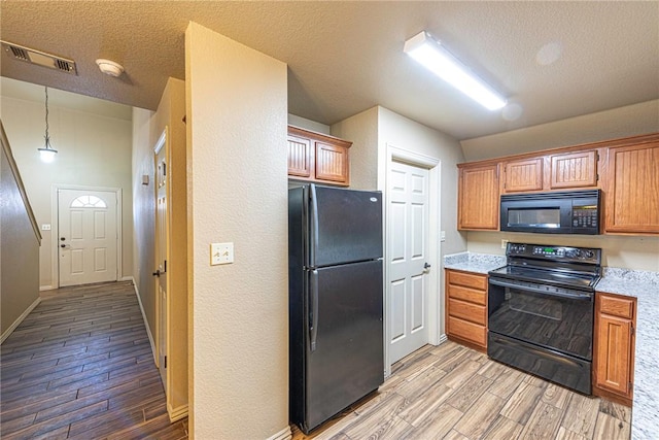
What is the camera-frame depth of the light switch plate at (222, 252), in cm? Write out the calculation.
Edges: (210, 253), (234, 253)
Real span across the view ~ 13.9 cm
Span in pixels = 234 - 210 = 24 px
Focal length ~ 270 px
Distance from the camera = focal length * real span / span in pixels = 270 * 13.9 / 24 = 156.4 cm
